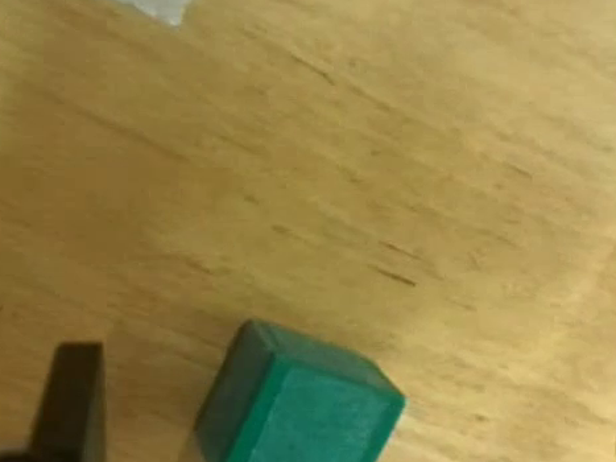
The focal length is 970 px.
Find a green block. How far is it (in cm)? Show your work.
Position in the image: (305, 425)
Edge pixels: (213, 385), (379, 457)
Size in the image = sqrt((379 - 213)^2 + (457 - 385)^2) = 181 px
Actual size: about 4.2 cm
Depth = focal length * actual size / size in the image = 970 * 4.2 / 181 = 22.5 cm
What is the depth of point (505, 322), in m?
0.245
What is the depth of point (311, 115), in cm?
21.9
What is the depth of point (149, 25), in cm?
20.6
